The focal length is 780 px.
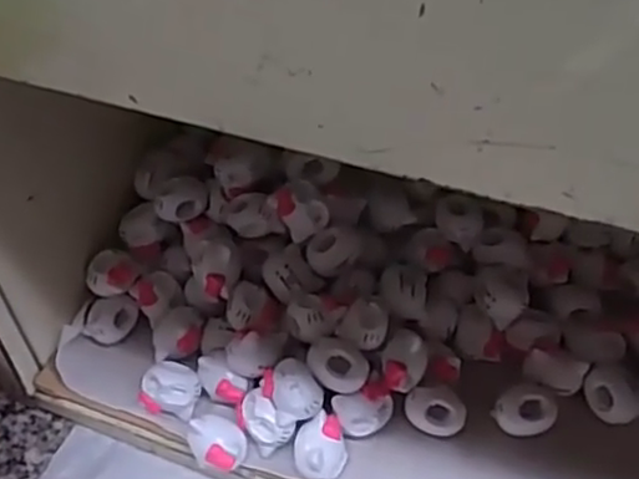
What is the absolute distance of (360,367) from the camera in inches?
12.67

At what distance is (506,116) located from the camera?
0.474ft

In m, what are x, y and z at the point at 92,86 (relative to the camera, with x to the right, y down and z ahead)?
(-0.052, -0.035, 0.178)

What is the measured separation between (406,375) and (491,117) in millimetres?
198

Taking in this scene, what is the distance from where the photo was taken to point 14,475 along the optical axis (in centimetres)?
34.6

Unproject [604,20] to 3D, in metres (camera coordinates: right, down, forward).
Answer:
(0.045, -0.034, 0.125)

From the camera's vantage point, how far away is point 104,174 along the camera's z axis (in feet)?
1.14

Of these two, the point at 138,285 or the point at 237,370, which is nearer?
the point at 237,370

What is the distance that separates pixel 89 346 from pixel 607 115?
0.28 meters

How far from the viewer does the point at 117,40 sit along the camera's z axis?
0.17 metres

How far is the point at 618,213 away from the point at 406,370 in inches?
7.39

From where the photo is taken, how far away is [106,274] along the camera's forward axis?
0.35m

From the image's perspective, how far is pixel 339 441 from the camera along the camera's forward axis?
319mm

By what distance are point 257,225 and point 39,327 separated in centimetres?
10.7

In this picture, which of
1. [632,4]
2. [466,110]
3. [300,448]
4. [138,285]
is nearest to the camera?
[632,4]

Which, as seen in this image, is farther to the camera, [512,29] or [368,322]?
[368,322]

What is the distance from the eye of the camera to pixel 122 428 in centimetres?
34.6

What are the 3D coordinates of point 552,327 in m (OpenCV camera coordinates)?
(0.105, 0.040, 0.360)

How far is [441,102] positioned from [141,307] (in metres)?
0.25

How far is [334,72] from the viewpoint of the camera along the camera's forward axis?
15.1cm

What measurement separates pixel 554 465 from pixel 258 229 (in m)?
0.16

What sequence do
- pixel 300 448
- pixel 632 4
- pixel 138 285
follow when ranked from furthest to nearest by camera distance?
pixel 138 285 > pixel 300 448 > pixel 632 4

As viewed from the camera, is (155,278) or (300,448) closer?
(300,448)
